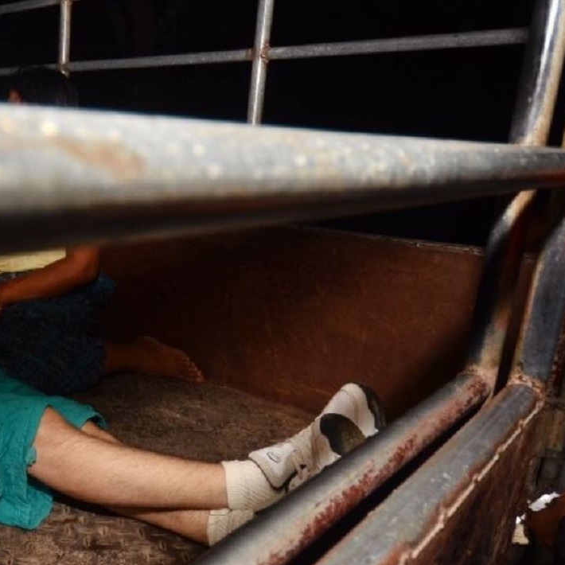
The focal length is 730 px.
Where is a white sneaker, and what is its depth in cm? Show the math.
Position in the image: (321, 438)
Edges: (266, 477), (376, 399)
Span in pixels = sqrt((376 - 266)^2 + (477 - 399)^2) = 135 px
True span: about 22.0 cm
Depth = focal length * true span / span in pixels = 730 * 22.0 / 135 = 119.0 cm
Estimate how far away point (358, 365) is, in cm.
147.0
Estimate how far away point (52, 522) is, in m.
1.097
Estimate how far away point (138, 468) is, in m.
1.075
